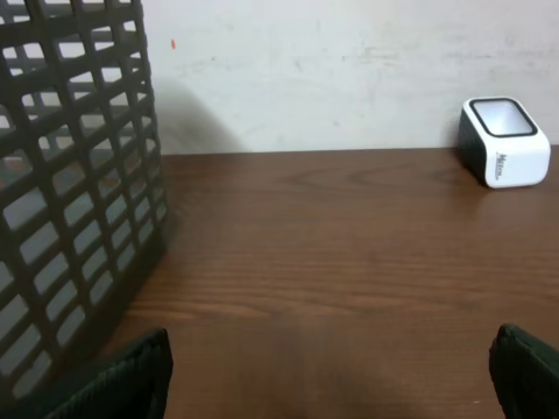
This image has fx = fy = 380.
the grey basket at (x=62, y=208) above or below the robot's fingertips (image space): above
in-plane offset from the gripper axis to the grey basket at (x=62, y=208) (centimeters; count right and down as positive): (-16.0, 2.6)
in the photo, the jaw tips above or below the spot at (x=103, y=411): above
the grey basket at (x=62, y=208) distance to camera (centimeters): 22.5
